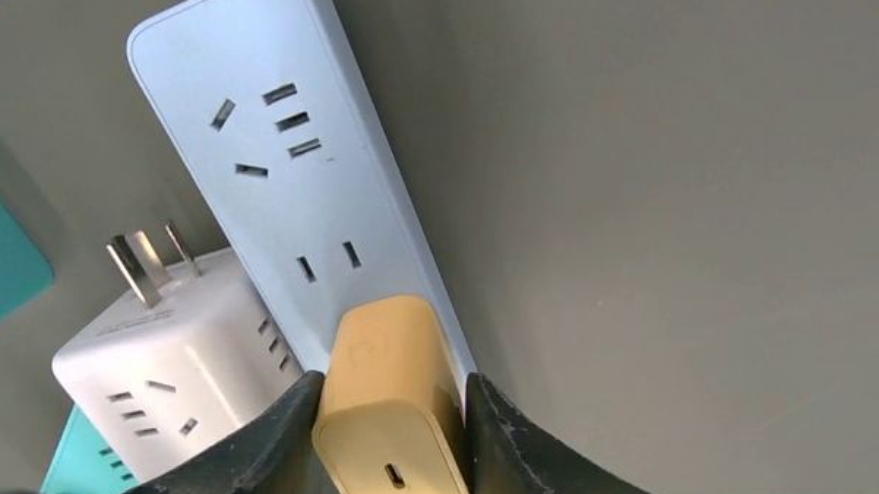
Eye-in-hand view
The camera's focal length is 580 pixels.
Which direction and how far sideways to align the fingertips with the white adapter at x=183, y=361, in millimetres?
left by 54 millimetres
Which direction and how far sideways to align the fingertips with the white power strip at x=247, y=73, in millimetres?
left by 34 millimetres
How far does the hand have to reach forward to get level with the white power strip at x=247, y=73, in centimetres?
4.3 centimetres
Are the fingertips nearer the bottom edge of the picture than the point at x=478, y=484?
no
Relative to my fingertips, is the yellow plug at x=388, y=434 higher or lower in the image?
lower
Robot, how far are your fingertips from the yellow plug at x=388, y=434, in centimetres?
2.9 centimetres
